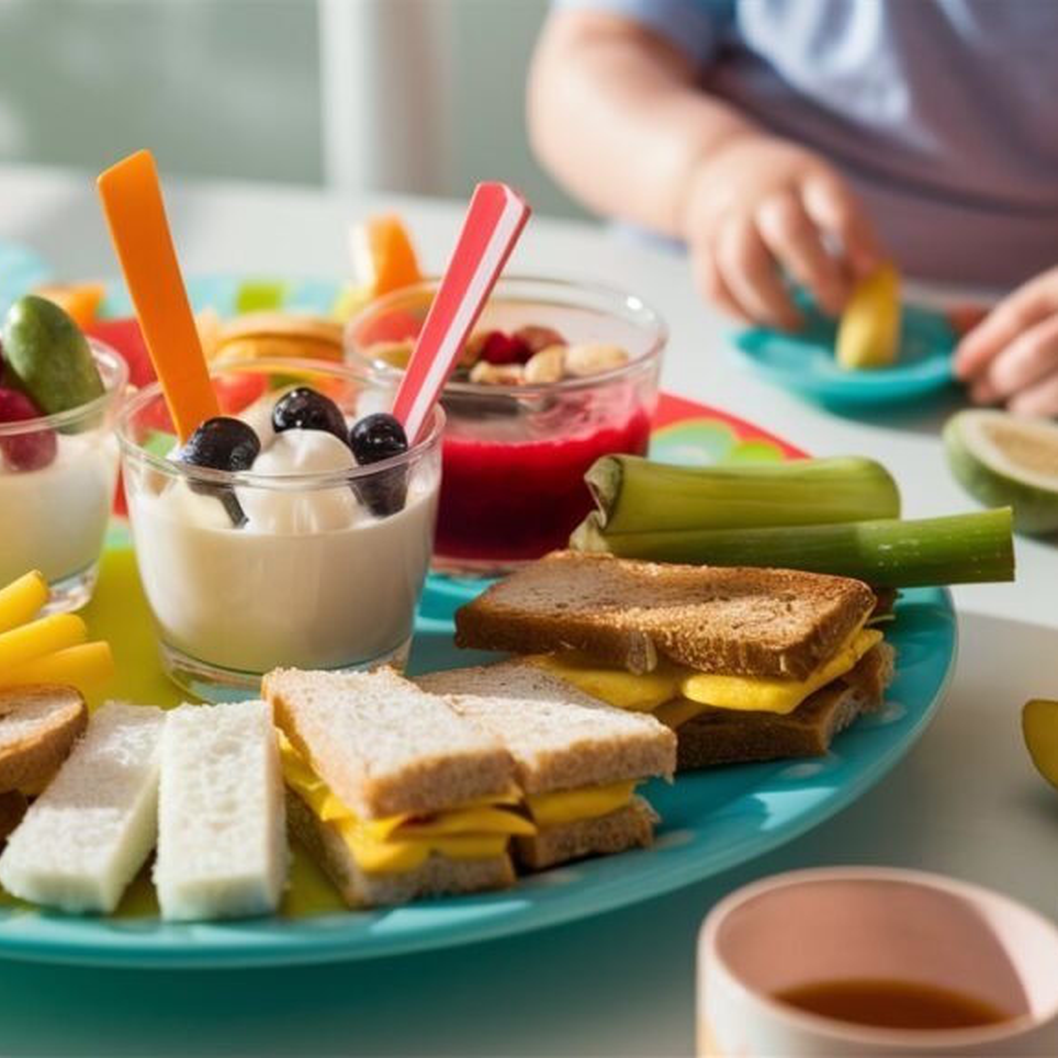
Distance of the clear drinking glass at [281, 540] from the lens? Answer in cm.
72.1 cm

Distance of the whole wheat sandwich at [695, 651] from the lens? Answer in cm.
68.5 cm

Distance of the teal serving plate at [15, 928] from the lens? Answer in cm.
62.4 cm

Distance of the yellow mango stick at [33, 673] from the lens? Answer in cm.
70.0 cm

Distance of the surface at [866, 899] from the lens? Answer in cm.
55.0 cm

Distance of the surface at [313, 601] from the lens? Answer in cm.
72.9 cm

